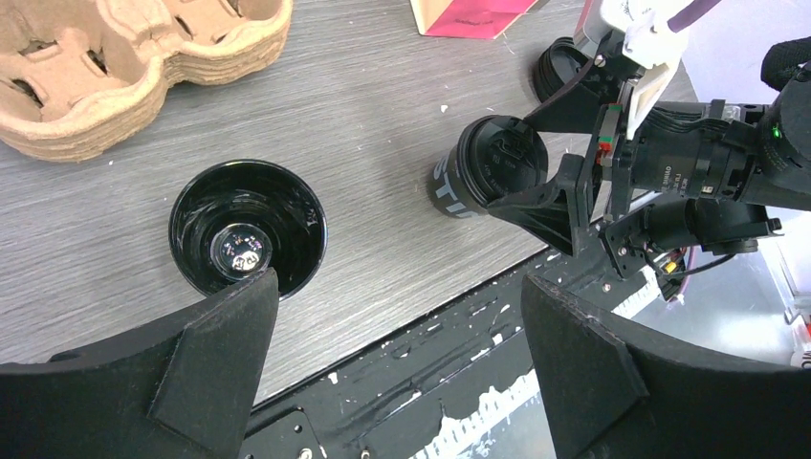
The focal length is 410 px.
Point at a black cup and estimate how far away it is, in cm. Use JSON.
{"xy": [246, 220], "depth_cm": 30.9}
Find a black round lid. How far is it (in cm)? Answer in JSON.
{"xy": [508, 158], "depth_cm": 34.7}
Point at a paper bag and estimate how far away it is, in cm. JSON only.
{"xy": [449, 18], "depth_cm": 44.0}
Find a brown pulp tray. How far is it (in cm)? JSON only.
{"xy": [97, 54], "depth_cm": 28.6}
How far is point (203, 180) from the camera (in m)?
0.24
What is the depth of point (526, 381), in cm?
43.8
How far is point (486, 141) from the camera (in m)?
0.34
